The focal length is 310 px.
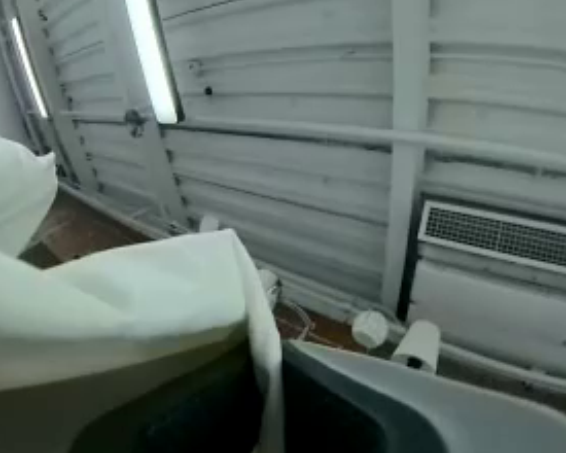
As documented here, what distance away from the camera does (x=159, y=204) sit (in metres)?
2.77

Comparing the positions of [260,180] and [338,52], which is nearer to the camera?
[338,52]

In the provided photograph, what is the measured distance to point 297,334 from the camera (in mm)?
1784

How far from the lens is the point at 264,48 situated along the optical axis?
1451mm

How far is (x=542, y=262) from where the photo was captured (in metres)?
1.01

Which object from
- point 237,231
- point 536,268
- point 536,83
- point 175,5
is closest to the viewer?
point 536,83

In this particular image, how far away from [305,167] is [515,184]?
1082 mm

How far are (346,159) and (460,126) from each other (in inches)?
23.35

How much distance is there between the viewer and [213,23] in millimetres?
1514

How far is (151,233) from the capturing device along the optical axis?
2.62 metres

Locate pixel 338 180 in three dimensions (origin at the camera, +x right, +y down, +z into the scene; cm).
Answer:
(31.0, -25.5, 169.9)

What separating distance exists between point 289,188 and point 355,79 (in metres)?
0.82

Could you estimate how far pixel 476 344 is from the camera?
1.37 metres

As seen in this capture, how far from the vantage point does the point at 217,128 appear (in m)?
1.99

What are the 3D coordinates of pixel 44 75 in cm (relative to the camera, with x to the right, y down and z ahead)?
(-280.6, -170.9, 280.2)

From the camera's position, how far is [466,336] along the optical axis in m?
1.38

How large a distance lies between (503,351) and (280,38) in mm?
1877

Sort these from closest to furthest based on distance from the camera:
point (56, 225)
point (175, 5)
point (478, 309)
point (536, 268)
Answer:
point (536, 268) → point (478, 309) → point (175, 5) → point (56, 225)

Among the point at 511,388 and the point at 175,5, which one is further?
the point at 175,5

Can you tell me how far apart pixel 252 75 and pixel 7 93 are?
172.27 inches

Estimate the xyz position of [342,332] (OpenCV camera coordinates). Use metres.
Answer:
(0.345, 0.617, 1.766)

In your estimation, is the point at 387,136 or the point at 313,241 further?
the point at 313,241

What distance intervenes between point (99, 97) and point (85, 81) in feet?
1.02
